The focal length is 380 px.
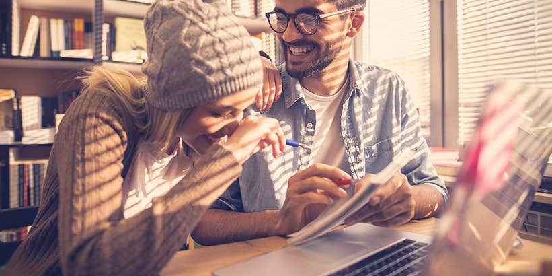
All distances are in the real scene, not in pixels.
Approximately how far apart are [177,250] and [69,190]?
0.74ft

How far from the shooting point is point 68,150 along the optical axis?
2.45 feet

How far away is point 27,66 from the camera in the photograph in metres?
2.26

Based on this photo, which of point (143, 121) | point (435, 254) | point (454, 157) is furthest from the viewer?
point (454, 157)

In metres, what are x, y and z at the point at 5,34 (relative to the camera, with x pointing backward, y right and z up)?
(-2.07, -1.52, 0.58)

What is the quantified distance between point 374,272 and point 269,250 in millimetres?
232

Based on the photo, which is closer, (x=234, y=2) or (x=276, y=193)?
(x=276, y=193)

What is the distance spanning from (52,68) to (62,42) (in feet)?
0.76

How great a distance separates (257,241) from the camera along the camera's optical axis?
0.82m

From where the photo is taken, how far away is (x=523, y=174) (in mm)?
540

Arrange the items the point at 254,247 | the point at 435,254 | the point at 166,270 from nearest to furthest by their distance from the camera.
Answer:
the point at 435,254 → the point at 166,270 → the point at 254,247

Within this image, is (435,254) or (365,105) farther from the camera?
(365,105)

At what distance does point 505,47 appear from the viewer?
5.99 ft

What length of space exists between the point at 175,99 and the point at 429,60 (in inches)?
68.1

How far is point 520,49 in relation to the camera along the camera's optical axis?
69.2 inches

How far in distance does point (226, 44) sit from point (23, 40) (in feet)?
6.08

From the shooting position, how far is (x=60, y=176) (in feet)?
2.49

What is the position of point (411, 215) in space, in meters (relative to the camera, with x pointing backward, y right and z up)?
(-0.90, 0.31, -0.18)

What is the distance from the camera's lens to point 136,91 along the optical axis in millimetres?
1014

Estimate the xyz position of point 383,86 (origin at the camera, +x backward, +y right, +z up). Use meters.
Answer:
(-1.38, 0.39, 0.19)

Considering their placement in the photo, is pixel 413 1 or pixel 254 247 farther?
pixel 413 1

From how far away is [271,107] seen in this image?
130cm

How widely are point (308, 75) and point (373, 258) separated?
804 mm
